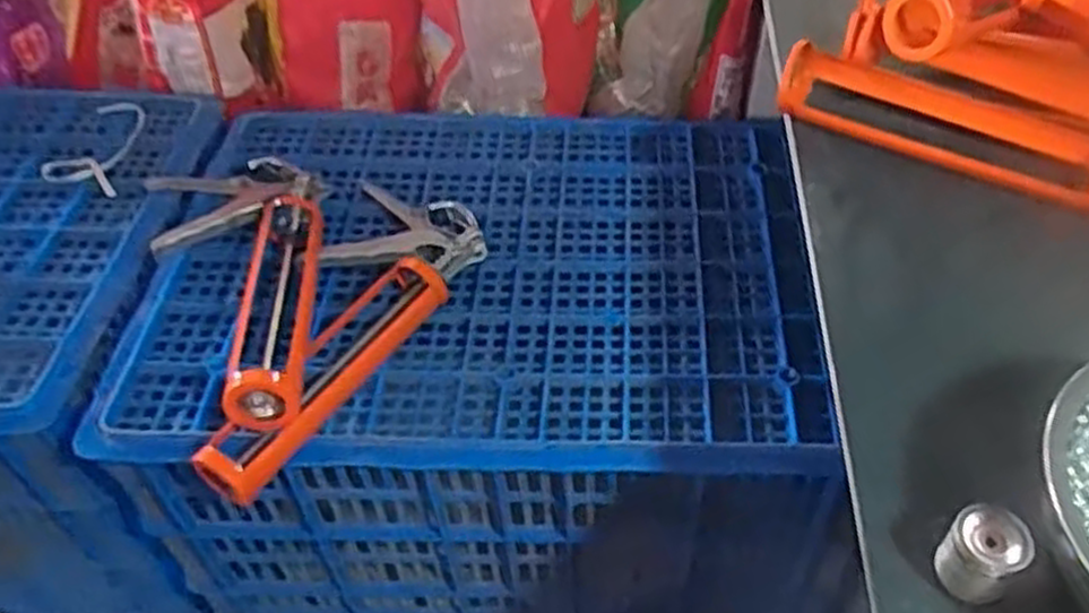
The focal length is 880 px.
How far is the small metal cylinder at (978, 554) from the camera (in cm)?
41.5
